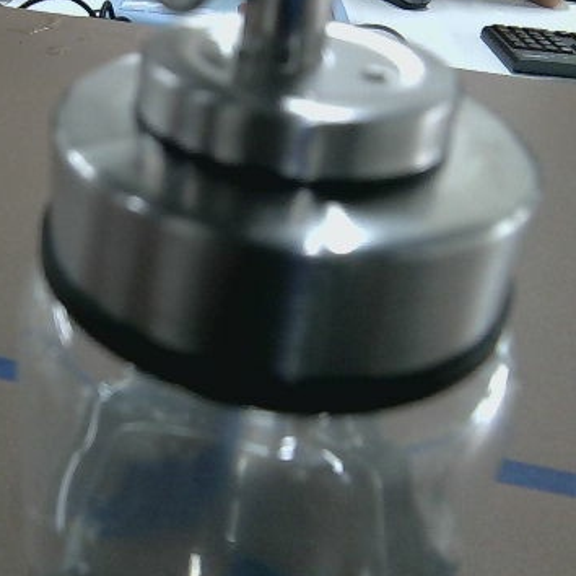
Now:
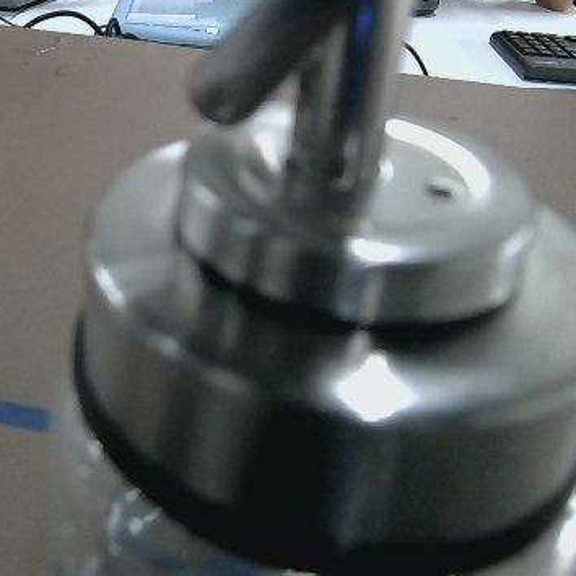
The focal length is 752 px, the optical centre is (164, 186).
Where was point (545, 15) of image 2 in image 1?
[535, 10]
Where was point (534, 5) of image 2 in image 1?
[524, 1]
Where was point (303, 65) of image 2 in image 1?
out of view
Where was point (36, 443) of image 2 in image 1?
[20, 393]
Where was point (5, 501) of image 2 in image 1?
out of view
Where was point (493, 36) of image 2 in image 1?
[484, 30]
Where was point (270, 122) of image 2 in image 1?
[228, 28]
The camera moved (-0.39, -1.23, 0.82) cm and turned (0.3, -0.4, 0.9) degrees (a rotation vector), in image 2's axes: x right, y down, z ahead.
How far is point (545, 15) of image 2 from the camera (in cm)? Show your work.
Match in image 1: (535, 10)
Lens distortion: small
Corrected for the turn = (535, 10) rotated by (-0.3, 0.4, -0.9) degrees = (538, 8)
Shift in x = 538 - 545 = -7 px, too small to triangulate
Depth by eye: about 113.4 cm
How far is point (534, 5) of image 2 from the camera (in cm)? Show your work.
Match in image 1: (524, 1)
Lens distortion: small
Corrected for the turn = (524, 1) rotated by (-0.3, 0.4, -0.9) degrees = (527, -1)
Shift in x = 527 - 534 = -7 px, too small to triangulate
Depth by eye: about 117.7 cm
